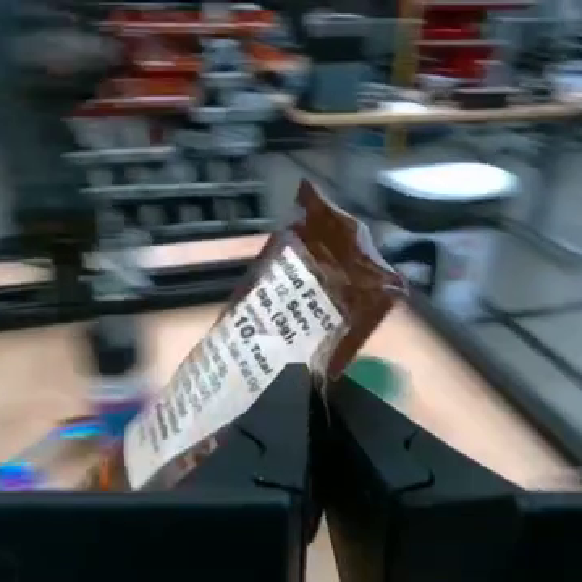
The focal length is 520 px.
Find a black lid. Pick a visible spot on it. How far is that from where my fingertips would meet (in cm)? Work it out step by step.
Where the fingertips would meet: at (307, 382), depth ≈ 10.9 cm
Black lid: at (112, 332), depth ≈ 34.4 cm
Ahead = object depth - fingertip depth = 34.4 - 10.9 = 23.5 cm
Right of the fingertips ≈ -10.5 cm
Down from the fingertips ≈ 0.7 cm
Total distance = √(ahead² + right² + down²) = √(23.5² + (-10.5)² + 0.7²) = 25.7 cm
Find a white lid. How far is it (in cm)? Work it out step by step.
Location: (459, 180)
Opposite edges: (380, 182), (516, 182)
Apparent size = 516 - 380 = 136 px
Physical size ≈ 47.5 cm
Depth = focal length × physical size / apparent size = 520 × 47.5 / 136 = 181.6 cm
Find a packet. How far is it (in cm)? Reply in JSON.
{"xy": [312, 299], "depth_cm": 11.0}
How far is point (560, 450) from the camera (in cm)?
38.6
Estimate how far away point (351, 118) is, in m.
2.08
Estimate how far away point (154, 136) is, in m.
2.11
